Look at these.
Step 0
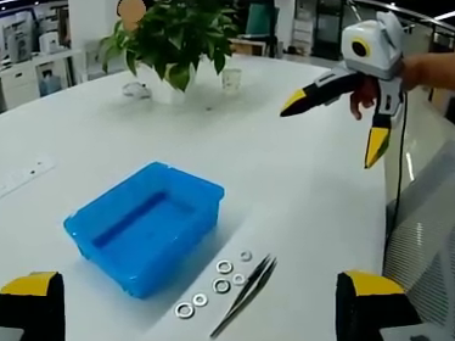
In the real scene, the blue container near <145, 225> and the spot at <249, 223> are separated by 14.0 cm, point to point.
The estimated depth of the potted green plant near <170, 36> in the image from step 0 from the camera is 53.6 cm.
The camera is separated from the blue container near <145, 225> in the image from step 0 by 32.1 cm.
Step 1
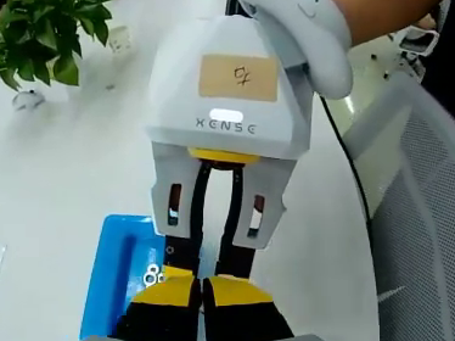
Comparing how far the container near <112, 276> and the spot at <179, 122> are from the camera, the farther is the container near <112, 276>.
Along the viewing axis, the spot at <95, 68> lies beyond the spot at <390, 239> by 29.2 cm.
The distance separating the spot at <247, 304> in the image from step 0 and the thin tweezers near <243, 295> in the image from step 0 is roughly 1.1 cm.
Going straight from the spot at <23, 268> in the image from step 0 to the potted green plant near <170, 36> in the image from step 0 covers 55.1 cm.
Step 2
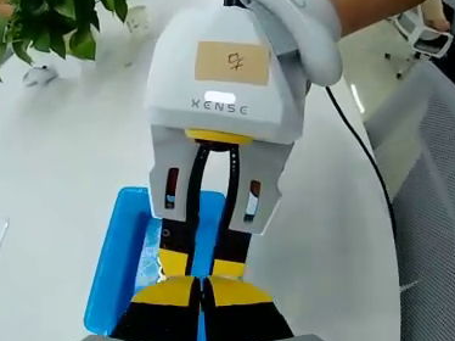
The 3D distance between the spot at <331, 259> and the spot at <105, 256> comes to 25.1 cm.
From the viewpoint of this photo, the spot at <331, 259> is 27.4 cm away.
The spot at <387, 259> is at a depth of 26.5 cm.
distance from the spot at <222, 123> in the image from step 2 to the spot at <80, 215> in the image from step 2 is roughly 31.0 cm
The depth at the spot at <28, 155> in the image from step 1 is 43.2 cm.
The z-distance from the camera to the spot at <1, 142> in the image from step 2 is 41.0 cm.
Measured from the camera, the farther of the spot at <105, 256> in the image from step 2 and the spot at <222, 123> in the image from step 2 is the spot at <105, 256> in the image from step 2.
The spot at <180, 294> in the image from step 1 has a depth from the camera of 9.2 cm.
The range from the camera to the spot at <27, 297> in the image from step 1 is 25.9 cm.
